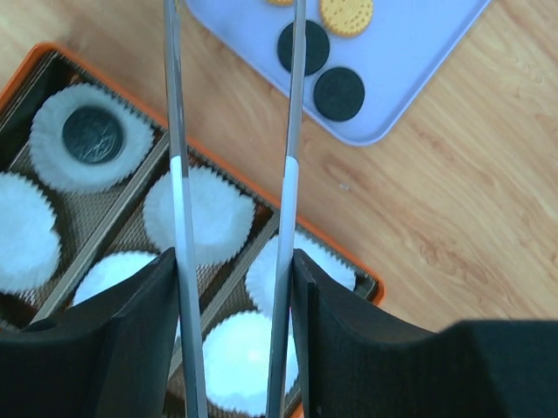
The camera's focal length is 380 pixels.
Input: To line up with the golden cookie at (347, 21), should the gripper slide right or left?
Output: right
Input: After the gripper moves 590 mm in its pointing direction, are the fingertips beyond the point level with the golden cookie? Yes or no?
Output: yes
